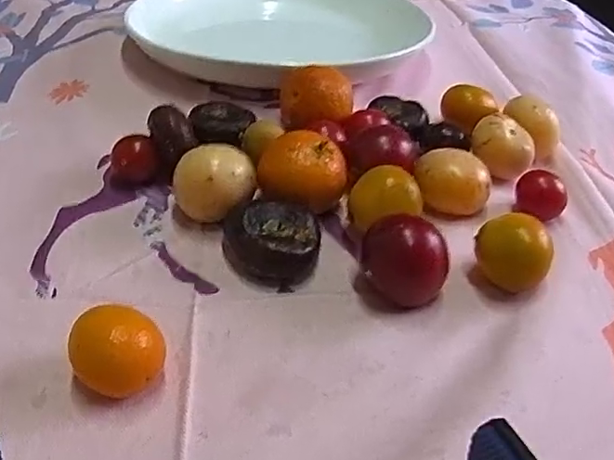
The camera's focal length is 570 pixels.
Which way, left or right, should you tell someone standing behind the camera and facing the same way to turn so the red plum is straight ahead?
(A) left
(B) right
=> B
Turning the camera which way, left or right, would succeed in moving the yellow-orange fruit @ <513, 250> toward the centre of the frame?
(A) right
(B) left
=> A
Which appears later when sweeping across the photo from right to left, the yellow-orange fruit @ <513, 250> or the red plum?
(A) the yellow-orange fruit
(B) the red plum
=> B
